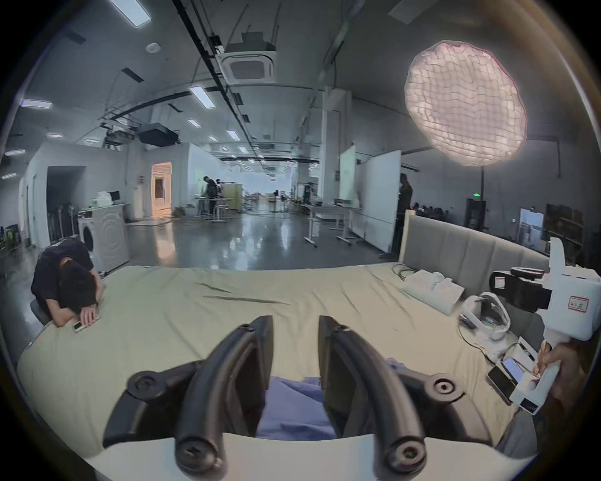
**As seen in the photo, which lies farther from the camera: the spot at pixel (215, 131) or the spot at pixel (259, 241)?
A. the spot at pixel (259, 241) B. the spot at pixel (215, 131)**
B

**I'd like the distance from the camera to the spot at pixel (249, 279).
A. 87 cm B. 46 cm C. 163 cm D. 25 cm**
A

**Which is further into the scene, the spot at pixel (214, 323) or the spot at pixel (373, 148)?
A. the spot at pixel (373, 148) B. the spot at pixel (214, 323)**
A

